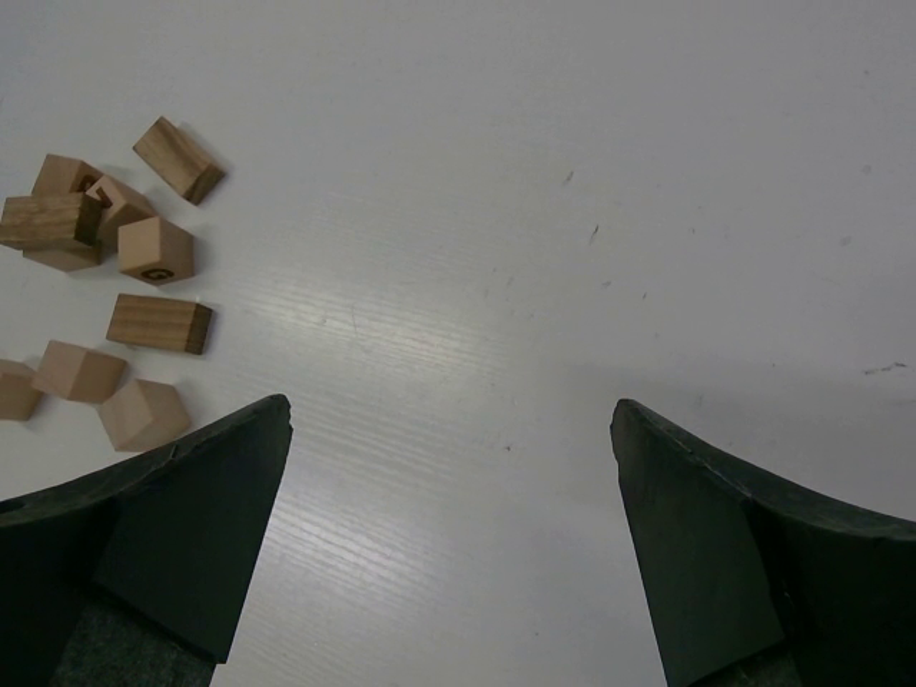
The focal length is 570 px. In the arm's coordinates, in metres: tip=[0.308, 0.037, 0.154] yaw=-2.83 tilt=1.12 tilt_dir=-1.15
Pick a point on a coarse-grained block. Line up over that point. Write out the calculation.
Coarse-grained block: pixel (145, 415)
Spot straight below the gripper: (525, 441)
Offset right in the image: about -0.204 m
Offset up in the image: about 0.013 m
Image right, in the arm's axes = (cos(yaw), sin(yaw)) = (cos(-2.83), sin(-2.83)) = (-0.952, -0.307)
Image up, in the arm's axes = (-sin(yaw), cos(yaw)) = (0.307, -0.952)
Move = offset right * image right + offset up * image up = -0.204 * (-0.952, -0.307) + 0.013 * (0.307, -0.952) = (0.198, 0.050) m
New position = tip + move = (0.308, 0.037) + (0.198, 0.050) = (0.506, 0.087) m
Distance to move = sqrt(0.198^2 + 0.050^2) = 0.204 m
Lined up before moving (within 0.02 m)? 0.204 >= 0.02, so no
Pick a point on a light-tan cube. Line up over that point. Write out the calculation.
Light-tan cube: pixel (75, 372)
Spot straight below the gripper: (525, 441)
Offset right in the image: about -0.257 m
Offset up in the image: about 0.039 m
Image right, in the arm's axes = (cos(yaw), sin(yaw)) = (cos(-2.83), sin(-2.83)) = (-0.952, -0.307)
Image up, in the arm's axes = (-sin(yaw), cos(yaw)) = (0.307, -0.952)
Move = offset right * image right + offset up * image up = -0.257 * (-0.952, -0.307) + 0.039 * (0.307, -0.952) = (0.257, 0.042) m
New position = tip + move = (0.308, 0.037) + (0.257, 0.042) = (0.565, 0.079) m
Distance to move = sqrt(0.257^2 + 0.042^2) = 0.260 m
Lined up before moving (within 0.02 m)? 0.260 >= 0.02, so no
